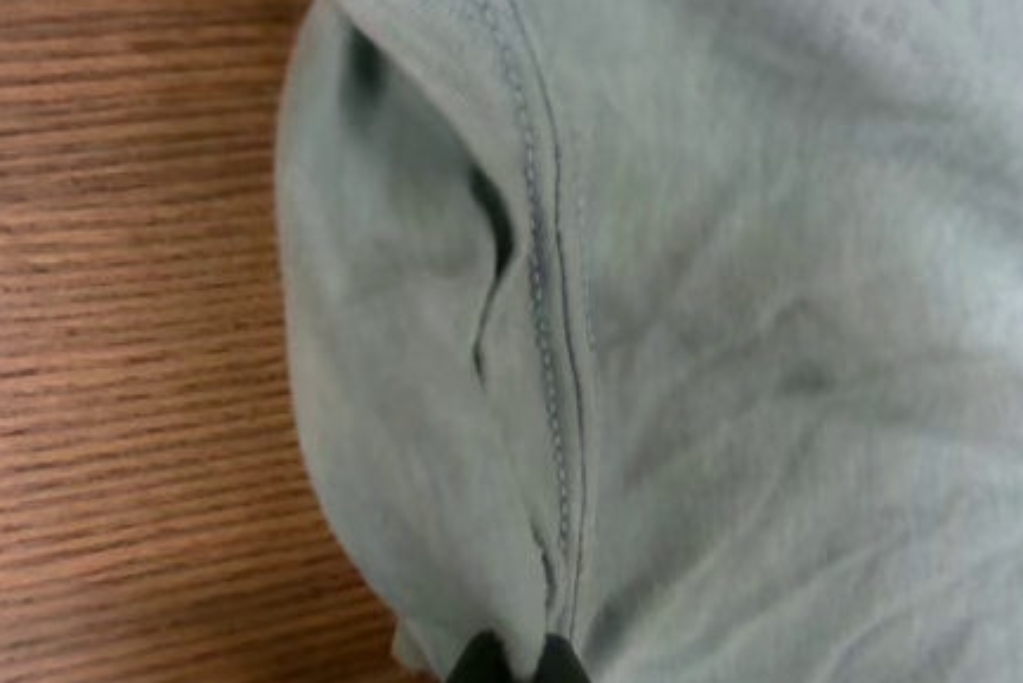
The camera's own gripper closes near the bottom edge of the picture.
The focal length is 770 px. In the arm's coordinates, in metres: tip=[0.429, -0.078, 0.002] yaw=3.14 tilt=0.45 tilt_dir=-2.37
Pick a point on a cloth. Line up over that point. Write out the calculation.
Cloth: at (785, 254)
Where the gripper would land: (490, 631)
Gap right in the picture ≈ 0.045 m
Gap up in the picture ≈ 0.052 m
Picture right, in the arm's axes = (cos(yaw), sin(yaw)) = (cos(3.14), sin(3.14)) = (-1.000, 0.002)
Picture up, in the arm's axes = (-sin(yaw), cos(yaw)) = (-0.002, -1.000)
Move = gap right · picture right + gap up · picture up = 0.045 · (-1.000, 0.002) + 0.052 · (-0.002, -1.000) = (-0.045, -0.052) m
Target = tip + move = (0.429, -0.078) + (-0.045, -0.052) = (0.384, -0.130) m
Length of the move = √((-0.045)² + (-0.052)²) = 0.069 m
Already lined up (within 0.02 m)? 0.069 ≥ 0.02, so no
